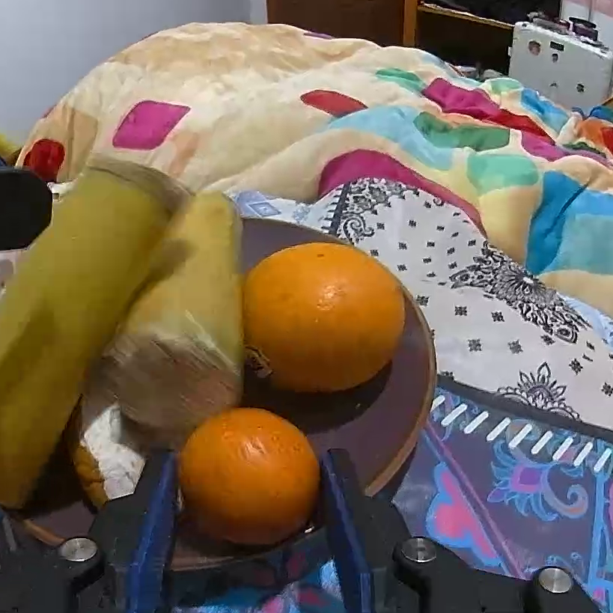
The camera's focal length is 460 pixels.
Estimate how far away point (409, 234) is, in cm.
31.8
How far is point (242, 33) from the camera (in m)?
0.682
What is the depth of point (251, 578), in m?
0.132
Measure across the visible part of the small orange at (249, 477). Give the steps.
Actual size ≈ 3.5 cm
Opposite edges: (249, 408), (249, 546)
Apparent size = 546 - 408 = 138 px
